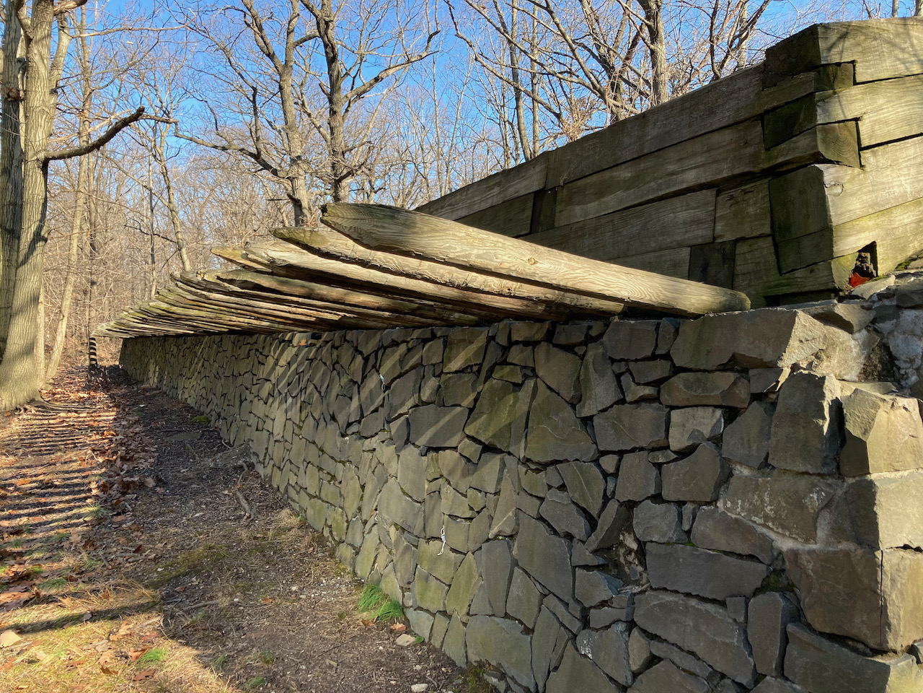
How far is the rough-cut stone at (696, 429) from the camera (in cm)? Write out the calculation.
Endpoints: (669, 429), (723, 429)
Physical span ≈ 16.8 cm
Span in the image = 723 − 669 = 54 px
Focal length ≈ 750 px
Distance = focal length × physical span / span in the image = 750 × 16.8 / 54 = 233.3 cm
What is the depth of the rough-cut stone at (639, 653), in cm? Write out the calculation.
Endpoints: (636, 627), (640, 672)
Physical span ≈ 14.7 cm
Span in the image = √((640 − 636)² + (672 − 627)²) = 45 px
Distance = focal length × physical span / span in the image = 750 × 14.7 / 45 = 245.0 cm
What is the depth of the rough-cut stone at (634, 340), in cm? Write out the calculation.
Endpoints: (602, 340), (656, 340)
Physical span ≈ 20.8 cm
Span in the image = 656 − 602 = 54 px
Distance = focal length × physical span / span in the image = 750 × 20.8 / 54 = 288.9 cm
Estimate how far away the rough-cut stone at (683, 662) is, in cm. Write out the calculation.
Endpoints: (650, 642), (716, 676)
Physical span ≈ 23.8 cm
Span in the image = √((716 − 650)² + (676 − 642)²) = 74 px
Distance = focal length × physical span / span in the image = 750 × 23.8 / 74 = 241.2 cm
